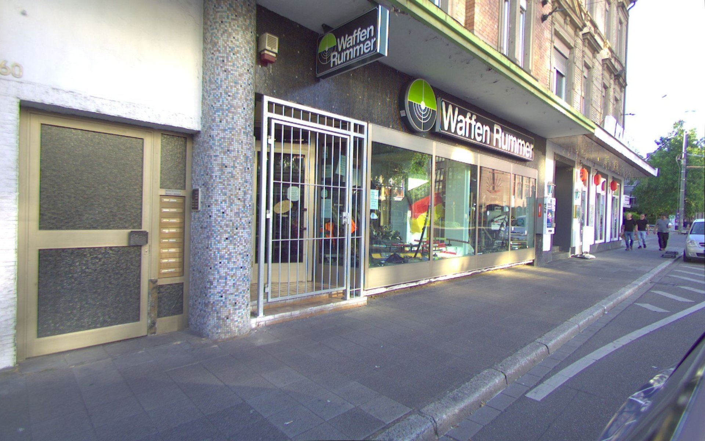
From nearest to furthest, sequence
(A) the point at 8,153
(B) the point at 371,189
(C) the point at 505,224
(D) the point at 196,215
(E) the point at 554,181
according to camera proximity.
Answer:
(A) the point at 8,153 → (D) the point at 196,215 → (B) the point at 371,189 → (C) the point at 505,224 → (E) the point at 554,181

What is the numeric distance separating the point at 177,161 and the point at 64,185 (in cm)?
107

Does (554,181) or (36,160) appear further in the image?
(554,181)

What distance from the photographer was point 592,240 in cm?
1484

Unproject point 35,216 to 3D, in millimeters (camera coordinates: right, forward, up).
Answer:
(-2867, 3344, -1)

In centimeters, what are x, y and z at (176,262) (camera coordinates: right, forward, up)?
(-197, 419, -51)

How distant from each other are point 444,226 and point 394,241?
80.6 inches

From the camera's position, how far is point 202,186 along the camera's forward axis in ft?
13.4

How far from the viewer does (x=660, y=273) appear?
397 inches

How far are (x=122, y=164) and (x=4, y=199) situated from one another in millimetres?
1008

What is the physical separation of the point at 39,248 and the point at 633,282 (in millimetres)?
10521

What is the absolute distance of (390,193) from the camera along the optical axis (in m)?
8.11

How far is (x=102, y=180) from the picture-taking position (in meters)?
3.70

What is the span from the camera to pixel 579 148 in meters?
12.6

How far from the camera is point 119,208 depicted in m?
3.78

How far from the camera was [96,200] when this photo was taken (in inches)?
144

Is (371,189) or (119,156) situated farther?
(371,189)

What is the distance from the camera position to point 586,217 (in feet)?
47.2

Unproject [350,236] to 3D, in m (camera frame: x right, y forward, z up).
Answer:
(0.04, 5.32, -0.28)

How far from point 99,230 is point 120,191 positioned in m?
0.43

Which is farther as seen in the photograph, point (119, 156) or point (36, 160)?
point (119, 156)

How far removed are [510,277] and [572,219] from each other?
670 cm

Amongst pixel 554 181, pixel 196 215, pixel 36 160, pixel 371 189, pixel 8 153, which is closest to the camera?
pixel 8 153
